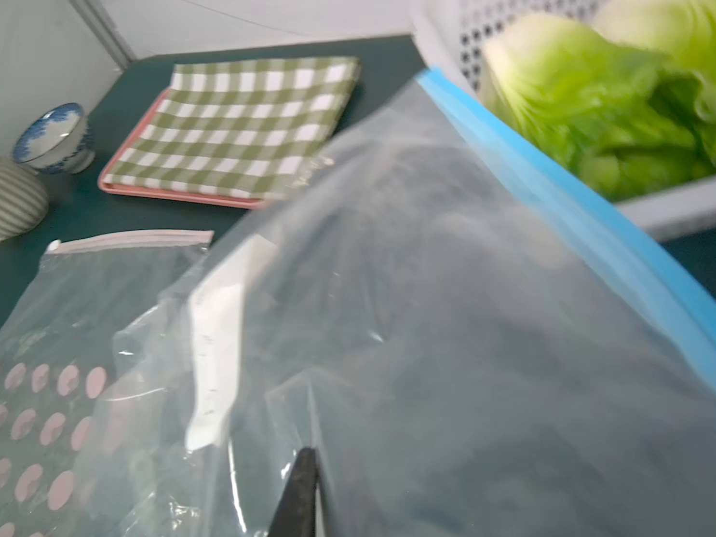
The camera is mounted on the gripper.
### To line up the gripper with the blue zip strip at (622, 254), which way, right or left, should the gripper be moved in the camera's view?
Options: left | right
right

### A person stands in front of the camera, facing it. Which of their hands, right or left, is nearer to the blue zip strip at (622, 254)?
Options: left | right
left

